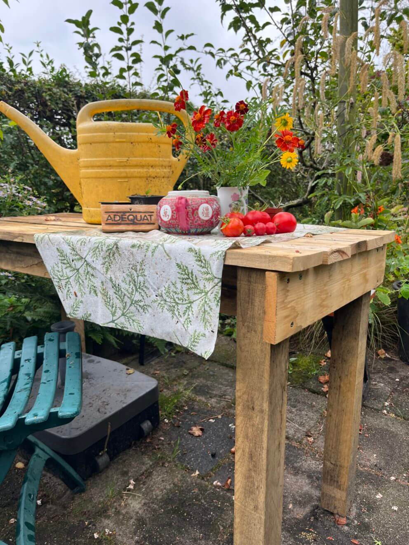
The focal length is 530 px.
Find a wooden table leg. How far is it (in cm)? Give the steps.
Location: (343, 405)
Endpoints: (335, 513), (355, 300)
Apparent size = √((355 - 335)² + (513 - 300)²) = 214 px
Real size ≈ 56.2 cm
Distance from the camera = focal length × real size / apparent size = 530 × 56.2 / 214 = 139.2 cm
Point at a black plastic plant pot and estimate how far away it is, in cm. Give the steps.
Location: (145, 199)
Endpoints: (129, 199), (162, 197)
Apparent size = √((162 - 129)² + (199 - 197)²) = 33 px
Real size ≈ 8.8 cm
Distance from the camera = focal length × real size / apparent size = 530 × 8.8 / 33 = 141.3 cm
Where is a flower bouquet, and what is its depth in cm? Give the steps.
Location: (236, 143)
Endpoints: (160, 130), (302, 148)
Apparent size = √((302 - 160)² + (148 - 130)²) = 143 px
Real size ≈ 36.2 cm
Distance from the camera = focal length × real size / apparent size = 530 × 36.2 / 143 = 134.2 cm
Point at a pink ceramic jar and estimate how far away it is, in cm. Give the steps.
Location: (189, 212)
Endpoints: (157, 214), (220, 211)
Apparent size = √((220 - 157)² + (214 - 211)²) = 63 px
Real size ≈ 14.8 cm
Distance from the camera = focal length × real size / apparent size = 530 × 14.8 / 63 = 124.5 cm
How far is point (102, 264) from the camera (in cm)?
119.6
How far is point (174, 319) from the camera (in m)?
1.101
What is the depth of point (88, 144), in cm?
158.1
